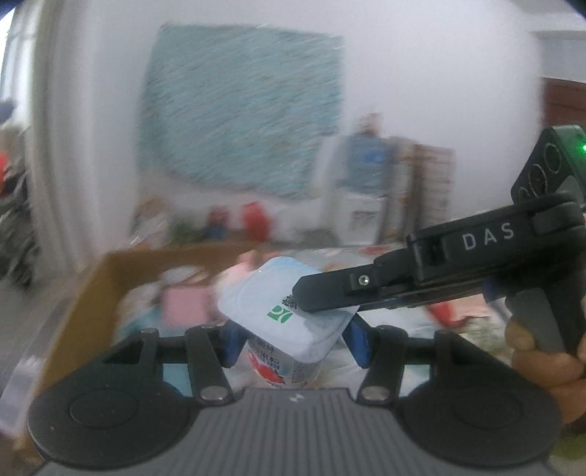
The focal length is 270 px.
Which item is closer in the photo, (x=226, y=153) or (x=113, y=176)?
(x=113, y=176)

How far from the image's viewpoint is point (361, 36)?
4.732 feet

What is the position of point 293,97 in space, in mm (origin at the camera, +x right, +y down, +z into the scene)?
(-10, -1009, 1608)

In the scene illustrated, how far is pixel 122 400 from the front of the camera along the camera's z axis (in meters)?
0.050

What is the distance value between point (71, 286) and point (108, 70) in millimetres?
1268

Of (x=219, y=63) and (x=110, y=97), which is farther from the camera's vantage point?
(x=219, y=63)

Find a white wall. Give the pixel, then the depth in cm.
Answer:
(421, 92), 162.3 cm

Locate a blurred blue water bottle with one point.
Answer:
[366, 161]

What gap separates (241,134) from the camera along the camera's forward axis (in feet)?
5.471

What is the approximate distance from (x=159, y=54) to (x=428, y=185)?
212.2 centimetres

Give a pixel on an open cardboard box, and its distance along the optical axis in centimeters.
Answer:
[91,293], 31.8 centimeters

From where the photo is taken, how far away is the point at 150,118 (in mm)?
1525

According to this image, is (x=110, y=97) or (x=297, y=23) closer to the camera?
(x=110, y=97)

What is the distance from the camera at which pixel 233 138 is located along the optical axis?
1.672 meters

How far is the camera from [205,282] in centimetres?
46.7

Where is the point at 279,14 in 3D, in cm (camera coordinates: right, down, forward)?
(-10.9, -159.9, 134.3)

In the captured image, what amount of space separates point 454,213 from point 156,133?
2.408m

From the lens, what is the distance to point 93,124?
41.33 inches

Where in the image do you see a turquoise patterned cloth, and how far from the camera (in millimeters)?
[241, 125], 1643 millimeters

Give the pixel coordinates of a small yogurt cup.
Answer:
(281, 322)

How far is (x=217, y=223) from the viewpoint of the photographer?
6.192ft

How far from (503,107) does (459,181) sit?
93.2 centimetres
